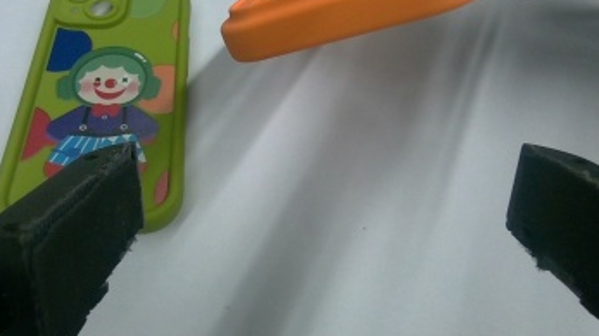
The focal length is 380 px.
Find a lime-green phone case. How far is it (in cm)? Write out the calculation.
Pixel: (102, 100)
Edge pixels: (24, 90), (184, 108)
Apparent span = √((184 - 24)² + (108 - 90)²) = 161 px
Physical span ≈ 7.5 cm
Depth = focal length × physical span / apparent span = 380 × 7.5 / 161 = 17.7 cm
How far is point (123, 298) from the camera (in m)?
0.152
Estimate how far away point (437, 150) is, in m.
0.214
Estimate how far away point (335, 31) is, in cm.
12.8
